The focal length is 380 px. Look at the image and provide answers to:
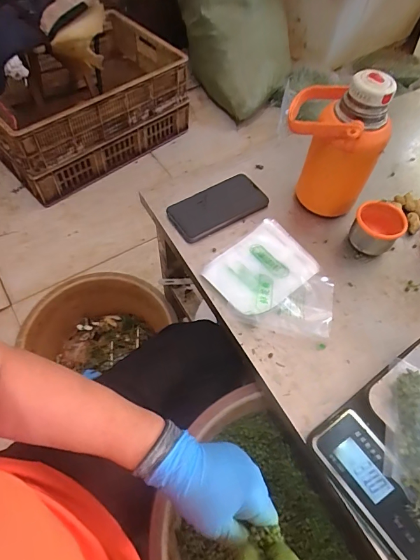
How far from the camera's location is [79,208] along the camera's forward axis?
124.3 cm

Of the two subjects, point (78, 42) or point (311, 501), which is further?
point (78, 42)

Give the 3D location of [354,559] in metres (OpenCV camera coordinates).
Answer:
(0.202, 0.391, 0.530)

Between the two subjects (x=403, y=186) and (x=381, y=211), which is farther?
(x=403, y=186)

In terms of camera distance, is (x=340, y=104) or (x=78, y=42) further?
(x=78, y=42)

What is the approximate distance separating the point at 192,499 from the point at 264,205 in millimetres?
436

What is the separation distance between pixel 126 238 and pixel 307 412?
85.9cm

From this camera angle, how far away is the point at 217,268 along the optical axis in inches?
21.28

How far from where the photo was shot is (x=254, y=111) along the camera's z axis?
150.9cm

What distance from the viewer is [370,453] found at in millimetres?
396

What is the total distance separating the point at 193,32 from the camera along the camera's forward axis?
150.4 centimetres

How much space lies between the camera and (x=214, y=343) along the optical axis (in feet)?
1.85

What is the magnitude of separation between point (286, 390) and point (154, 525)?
0.22 m

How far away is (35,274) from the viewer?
1.09m

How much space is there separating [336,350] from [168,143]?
1165mm

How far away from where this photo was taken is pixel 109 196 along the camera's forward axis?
1.29 meters

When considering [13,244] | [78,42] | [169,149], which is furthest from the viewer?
[169,149]

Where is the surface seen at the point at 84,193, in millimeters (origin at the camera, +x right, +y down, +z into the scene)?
(-423, -290, 1277)

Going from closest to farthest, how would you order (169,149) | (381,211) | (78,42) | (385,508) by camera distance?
(385,508), (381,211), (78,42), (169,149)

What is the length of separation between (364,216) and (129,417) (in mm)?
430

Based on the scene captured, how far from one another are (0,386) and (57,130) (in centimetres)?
93.7

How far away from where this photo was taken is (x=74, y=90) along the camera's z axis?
1.36 meters

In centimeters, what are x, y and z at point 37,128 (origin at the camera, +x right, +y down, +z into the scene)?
(-46.7, -41.1, 102.7)
